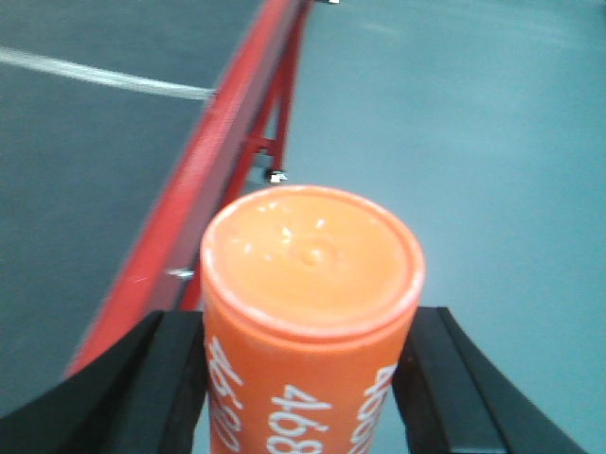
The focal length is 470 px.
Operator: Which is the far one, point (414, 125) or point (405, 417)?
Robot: I'd go with point (414, 125).
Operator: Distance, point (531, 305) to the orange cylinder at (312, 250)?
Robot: approx 157.5 cm
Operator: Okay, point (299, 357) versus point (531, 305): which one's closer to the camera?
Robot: Point (299, 357), by the look of it.
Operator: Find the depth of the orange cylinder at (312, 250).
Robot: 10.0 cm from the camera.
